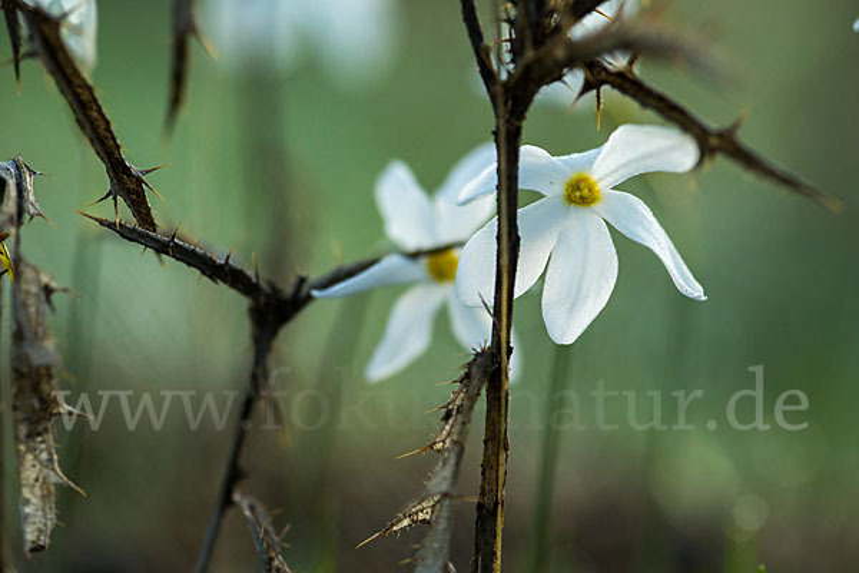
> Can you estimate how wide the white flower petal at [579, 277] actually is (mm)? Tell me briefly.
I'd put it at 7 mm.
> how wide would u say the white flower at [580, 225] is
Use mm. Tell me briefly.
30 mm wide.
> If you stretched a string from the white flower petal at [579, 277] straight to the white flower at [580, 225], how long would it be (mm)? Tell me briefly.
~6 mm
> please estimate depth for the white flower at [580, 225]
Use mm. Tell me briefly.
Approximately 129 mm.
